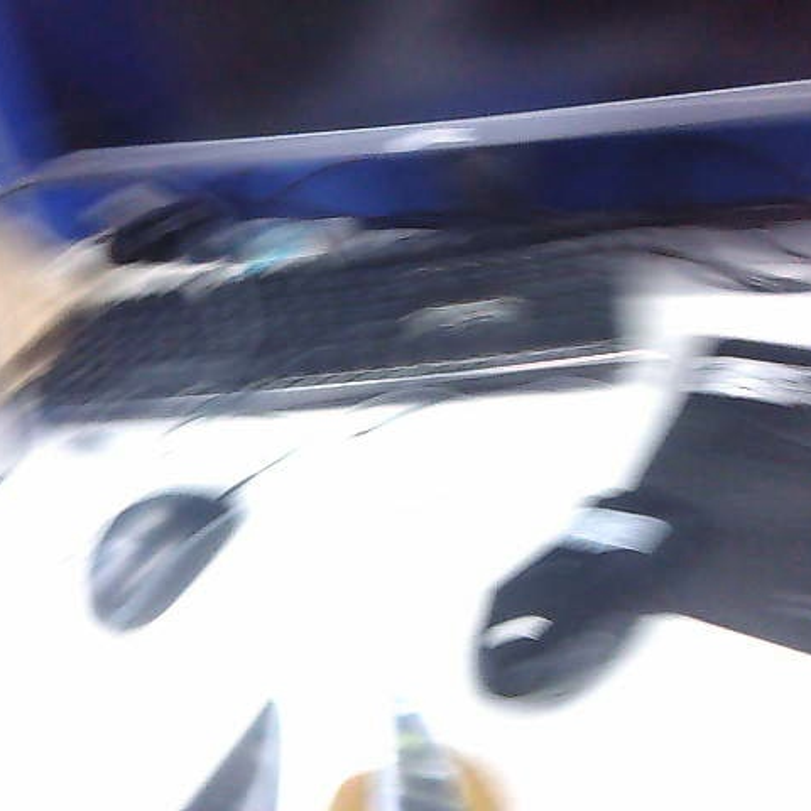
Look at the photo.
[request] Quick question, how long is the mouse at (164, 539)? Use centimeters. Answer in a sentence.
[reply] That's around 8.4 cm.
[request] Edge to edge, how wide is the mouse at (164, 539)? Use centimeters. Tell me briefly.
[reply] Looks like 5.5 cm.
